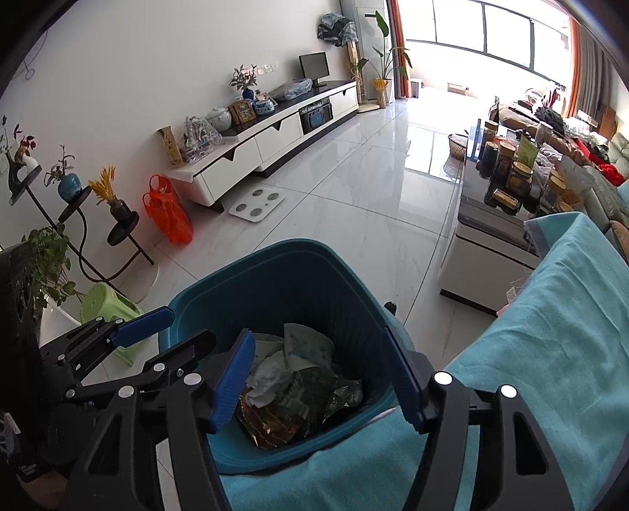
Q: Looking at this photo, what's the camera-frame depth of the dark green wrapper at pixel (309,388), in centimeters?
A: 27.9 cm.
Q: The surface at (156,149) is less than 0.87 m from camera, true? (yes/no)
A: No.
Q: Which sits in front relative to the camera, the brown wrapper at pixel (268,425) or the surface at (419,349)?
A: The brown wrapper at pixel (268,425).
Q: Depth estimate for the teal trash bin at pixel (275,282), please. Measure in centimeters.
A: 27.4 cm.
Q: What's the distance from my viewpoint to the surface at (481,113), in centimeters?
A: 228.1 cm.
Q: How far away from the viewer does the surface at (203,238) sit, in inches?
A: 52.9 in.
